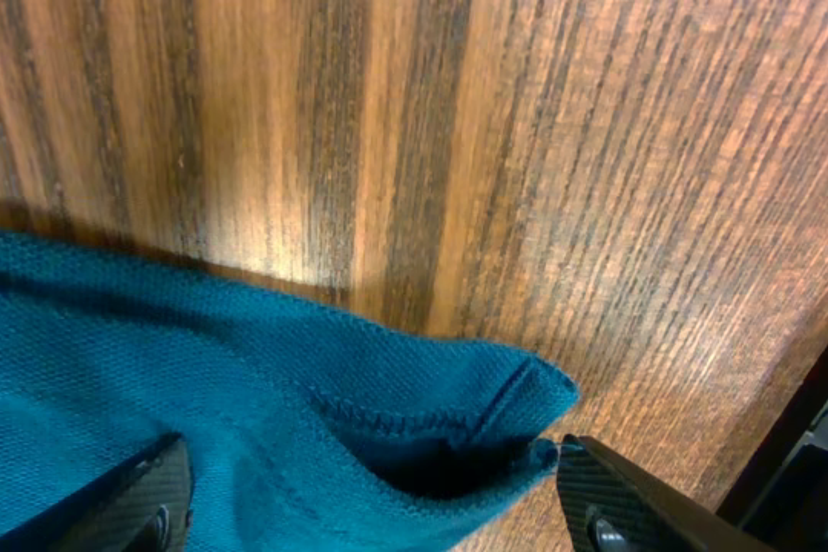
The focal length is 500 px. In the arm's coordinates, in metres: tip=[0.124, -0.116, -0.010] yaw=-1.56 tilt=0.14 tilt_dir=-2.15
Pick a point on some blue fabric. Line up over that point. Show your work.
Blue fabric: pixel (361, 427)
Where the gripper would land: (383, 456)
Offset right in the picture ~ -0.004 m
Offset up in the picture ~ 0.006 m
Picture right, in the arm's axes = (cos(yaw), sin(yaw)) = (cos(-1.56), sin(-1.56)) = (0.011, -1.000)
Picture up, in the arm's axes = (-sin(yaw), cos(yaw)) = (1.000, 0.011)
Move = offset right * picture right + offset up * picture up = -0.004 * (0.011, -1.000) + 0.006 * (1.000, 0.011) = (0.006, 0.004) m
Goal = tip + move = (0.124, -0.116) + (0.006, 0.004) = (0.130, -0.112) m
Distance to move = sqrt(0.006**2 + 0.004**2) = 0.007 m
Lined up to begin with (within 0.02 m)? 0.007 < 0.02, so yes
